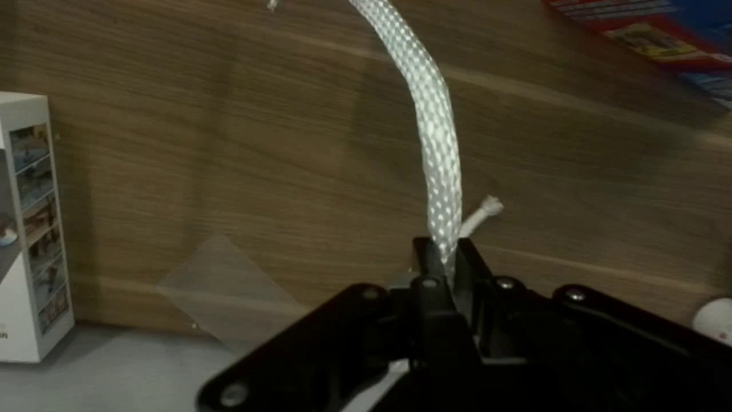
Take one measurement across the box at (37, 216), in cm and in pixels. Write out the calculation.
Physical span ≈ 23.2 cm
Edge pixels: (37, 95), (37, 361)
Span in pixels = 361 - 95 = 266 px
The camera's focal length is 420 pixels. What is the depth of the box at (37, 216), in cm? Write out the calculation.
Depth = focal length × physical span / span in pixels = 420 × 23.2 / 266 = 36.6 cm
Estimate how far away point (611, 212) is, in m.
0.439
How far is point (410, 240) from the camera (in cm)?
43.0
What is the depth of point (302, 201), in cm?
40.5
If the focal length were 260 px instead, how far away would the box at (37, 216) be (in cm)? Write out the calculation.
Depth = focal length × physical span / span in pixels = 260 × 23.2 / 266 = 22.7 cm
